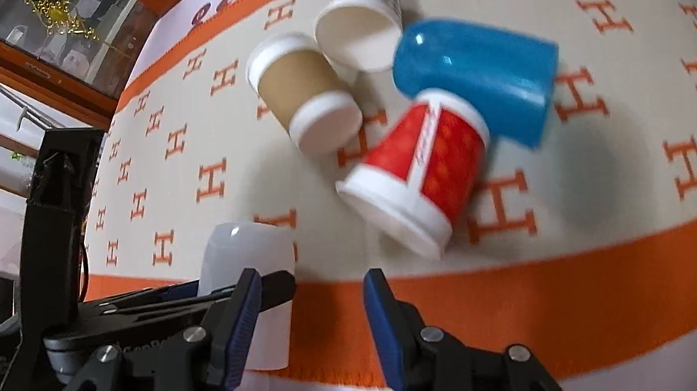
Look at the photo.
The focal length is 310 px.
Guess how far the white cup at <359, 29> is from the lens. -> Around 219 mm
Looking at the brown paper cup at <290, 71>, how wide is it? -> Around 55 mm
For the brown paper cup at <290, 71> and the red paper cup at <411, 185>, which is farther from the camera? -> The brown paper cup
